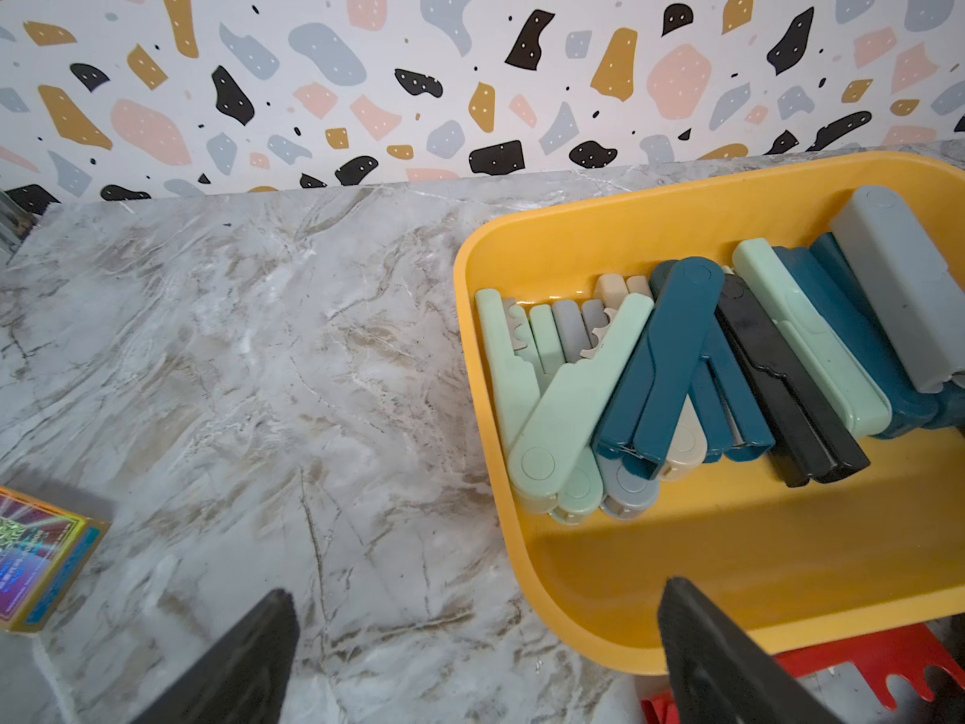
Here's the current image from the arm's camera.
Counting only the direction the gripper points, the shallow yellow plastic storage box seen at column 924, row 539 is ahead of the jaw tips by 10.0 centimetres.
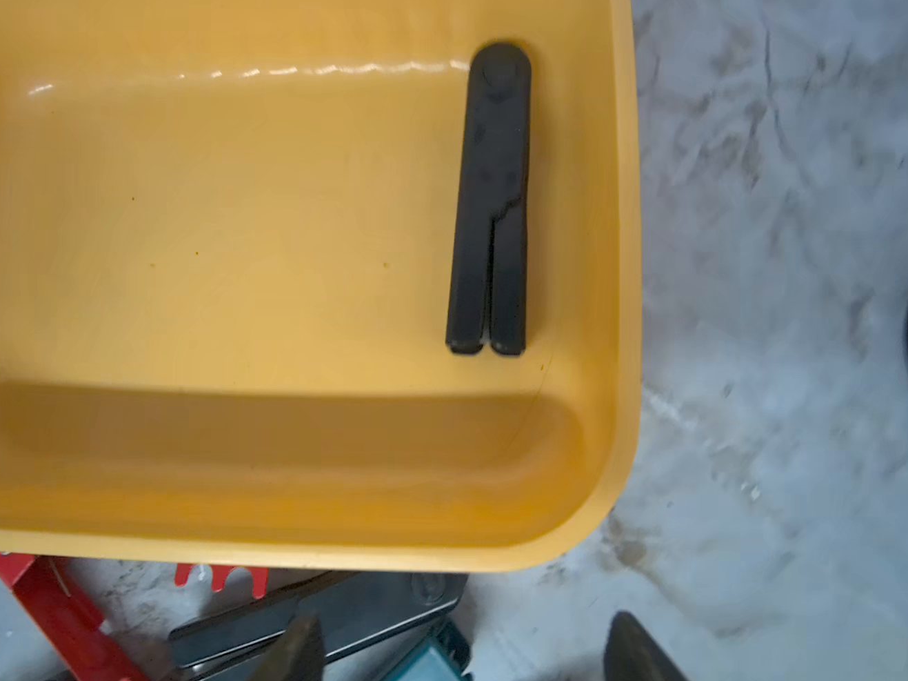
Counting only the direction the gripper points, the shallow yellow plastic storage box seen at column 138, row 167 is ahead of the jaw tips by 22.1 centimetres.
